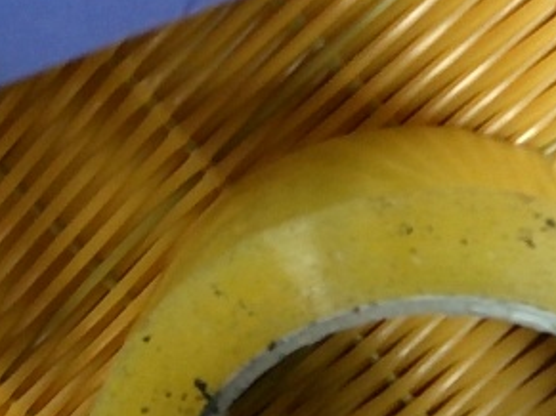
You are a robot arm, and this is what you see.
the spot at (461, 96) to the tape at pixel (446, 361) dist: 0.054 metres
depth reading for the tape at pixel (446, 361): 0.153 metres
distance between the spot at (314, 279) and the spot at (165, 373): 0.026 metres
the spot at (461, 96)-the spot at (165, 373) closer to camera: The spot at (165, 373)
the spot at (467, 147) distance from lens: 0.118 metres
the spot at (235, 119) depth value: 0.139 metres
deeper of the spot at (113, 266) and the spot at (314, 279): The spot at (113, 266)
